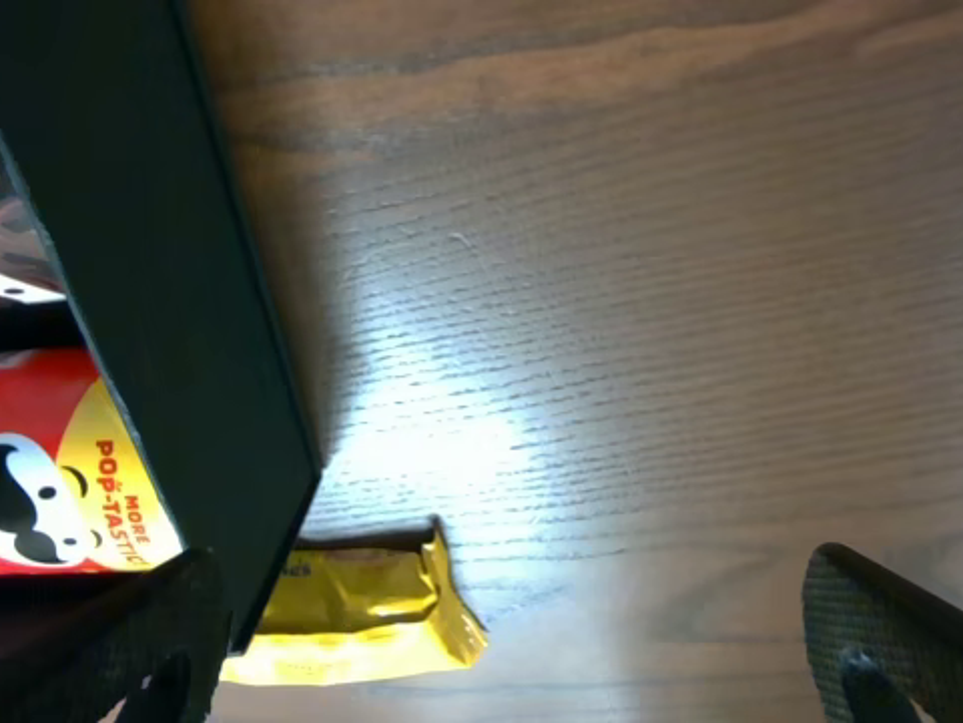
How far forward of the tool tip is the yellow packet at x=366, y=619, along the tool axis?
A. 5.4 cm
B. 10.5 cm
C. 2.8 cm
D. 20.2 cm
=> B.
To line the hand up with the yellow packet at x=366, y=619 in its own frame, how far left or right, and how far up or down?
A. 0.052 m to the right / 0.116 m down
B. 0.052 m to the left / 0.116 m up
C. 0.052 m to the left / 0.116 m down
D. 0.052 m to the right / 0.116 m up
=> C.
